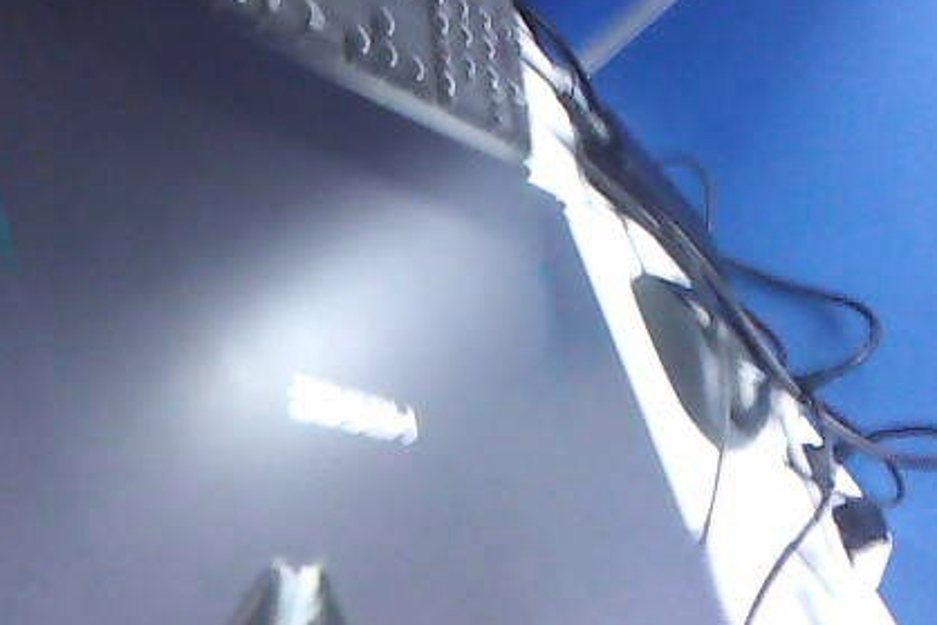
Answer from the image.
Sideways move to line up with the lid @ (155, 372), please.
a. right 6 cm b. left 6 cm
b
How far forward of the tool tip is the lid @ (155, 372), along the tool axis?
a. 31 cm b. 15 cm
b
